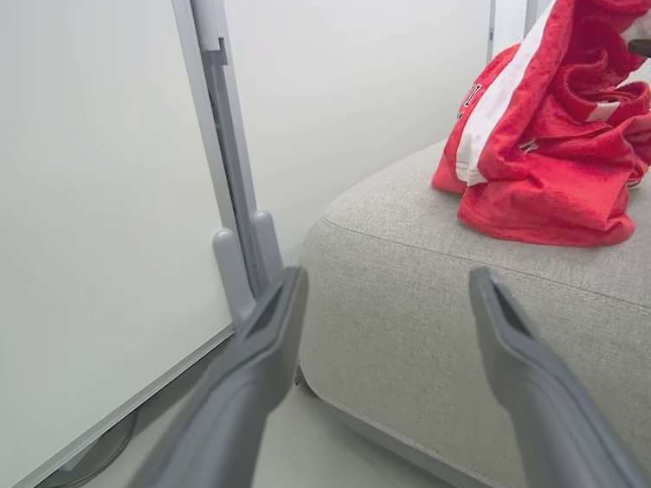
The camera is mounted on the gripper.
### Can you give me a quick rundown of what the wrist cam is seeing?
Two grey gripper fingers reach in from the bottom, open, in front of an upholstered seat or ottoman with a crumpled piece of fabric on it. White panels with a metal frame stand to the left and behind, and a bit of pale floor with a dark cable shows at the lower left.

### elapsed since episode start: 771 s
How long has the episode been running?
It's been running for 771 s.

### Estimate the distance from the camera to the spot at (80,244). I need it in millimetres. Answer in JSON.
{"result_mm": 525}

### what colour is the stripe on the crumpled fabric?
White

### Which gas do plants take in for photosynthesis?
Carbon dioxide

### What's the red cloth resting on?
The red cloth is on top of the light grey upholstered seat.

